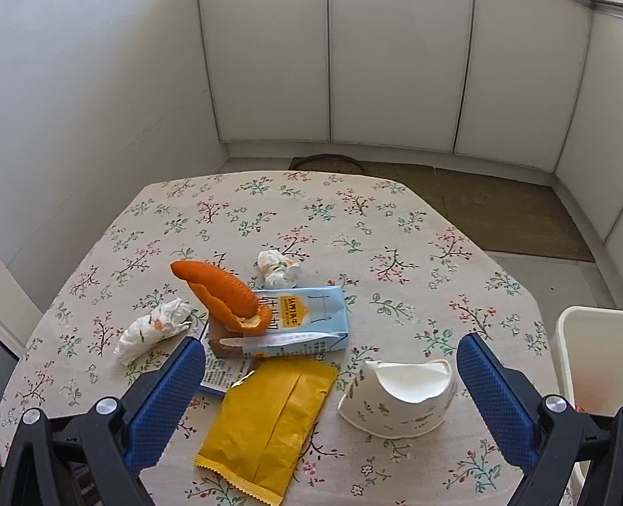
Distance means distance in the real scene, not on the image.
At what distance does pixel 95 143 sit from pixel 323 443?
0.660m

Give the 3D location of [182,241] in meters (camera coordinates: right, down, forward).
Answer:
(-0.168, -0.015, 0.382)

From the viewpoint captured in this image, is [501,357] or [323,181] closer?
[501,357]

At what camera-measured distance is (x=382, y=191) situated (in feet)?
1.428

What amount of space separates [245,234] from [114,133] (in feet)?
1.523

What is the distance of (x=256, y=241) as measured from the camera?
1.212ft

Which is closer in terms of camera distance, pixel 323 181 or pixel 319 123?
pixel 323 181

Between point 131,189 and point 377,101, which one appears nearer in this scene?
point 131,189

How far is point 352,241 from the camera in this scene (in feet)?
1.199

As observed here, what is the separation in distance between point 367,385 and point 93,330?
310 mm

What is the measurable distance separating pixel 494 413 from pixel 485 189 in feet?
3.265

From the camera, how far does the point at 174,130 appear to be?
772mm

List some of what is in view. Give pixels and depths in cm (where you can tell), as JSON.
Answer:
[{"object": "yellow wrapper", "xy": [267, 425], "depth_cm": 20.9}, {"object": "carton", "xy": [307, 323], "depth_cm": 26.0}, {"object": "paper cup", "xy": [399, 400], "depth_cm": 15.9}, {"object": "white bin", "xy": [617, 374]}]

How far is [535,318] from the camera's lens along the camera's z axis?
27.3 centimetres

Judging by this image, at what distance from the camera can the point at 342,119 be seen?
0.906m

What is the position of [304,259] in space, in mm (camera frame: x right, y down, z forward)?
(-8, 8, 347)

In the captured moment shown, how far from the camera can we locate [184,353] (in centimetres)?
9.6

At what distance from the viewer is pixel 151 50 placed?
58.7 cm
